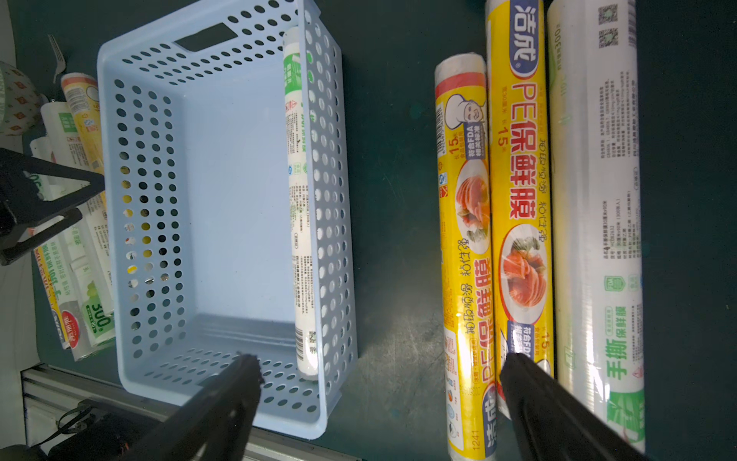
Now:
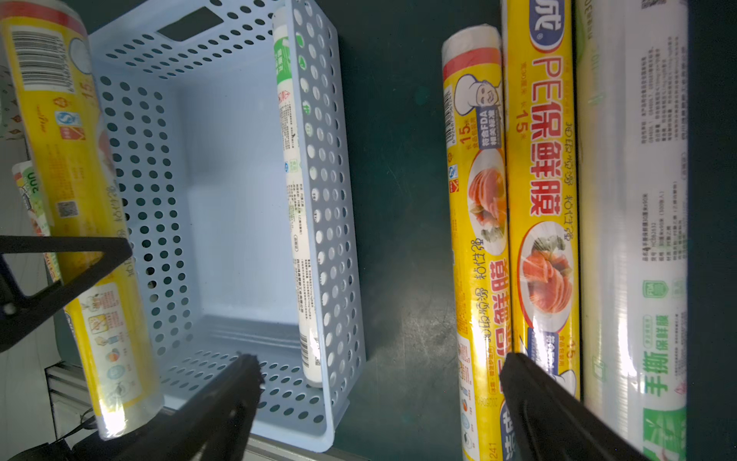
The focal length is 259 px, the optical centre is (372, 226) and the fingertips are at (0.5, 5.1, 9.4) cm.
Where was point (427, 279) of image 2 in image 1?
[417, 278]
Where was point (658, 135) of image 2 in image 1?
[614, 151]
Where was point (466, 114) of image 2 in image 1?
[455, 128]
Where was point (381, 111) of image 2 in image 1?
[379, 123]
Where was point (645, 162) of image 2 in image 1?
[604, 174]
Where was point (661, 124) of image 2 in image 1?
[616, 142]
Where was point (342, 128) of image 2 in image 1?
[343, 137]
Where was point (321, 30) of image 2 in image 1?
[328, 49]
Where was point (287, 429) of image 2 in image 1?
[280, 418]
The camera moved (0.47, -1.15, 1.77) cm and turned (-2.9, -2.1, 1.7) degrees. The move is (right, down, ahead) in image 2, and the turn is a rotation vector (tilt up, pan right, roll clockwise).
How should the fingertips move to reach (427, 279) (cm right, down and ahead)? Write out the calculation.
Same point in image 1: (417, 278)
Lens distortion: small
Corrected for the turn = (417, 278) rotated by (2.9, 2.1, -1.7) degrees = (428, 263)
Parallax in y = 263 - 279 = -16 px
Pixels from centre = 263 - 226 = 37 px
Depth = (focal length · move down - pixels from centre · move ahead) / parallax = (259 · (-1.15) - 37 · 1.77) / (-16) = (-297.85 - 65.49) / (-16) = -363.34 / (-16) = 22.7 cm
Right of the camera ≈ 4.9 cm
Down from the camera ≈ 4.3 cm
Offset = (right, down, depth) - fingertips = (4.9, 4.3, 22.7) - (0.5, 5.1, 9.4) = (4.4, -0.8, 13.3) cm
Between the fingers? no
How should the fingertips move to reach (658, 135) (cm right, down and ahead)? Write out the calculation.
Same point in image 1: (614, 151)
Lens distortion: small
Corrected for the turn = (614, 151) rotated by (2.9, 2.1, -1.7) degrees = (634, 126)
Parallax in x = 634 - 658 = -24 px
Pixels from centre = 634 - 372 = 262 px
Depth = (focal length · move right - pixels from centre · move ahead) / parallax = (259 · 0.47 - 262 · 1.77) / (-24) = (121.73 - 463.74) / (-24) = -342.01 / (-24) = 14.3 cm
Right of the camera ≈ 15.8 cm
Down from the camera ≈ -4.7 cm
Offset = (right, down, depth) - fingertips = (15.8, -4.7, 14.3) - (0.5, 5.1, 9.4) = (15.3, -9.8, 4.9) cm
Between the fingers? no
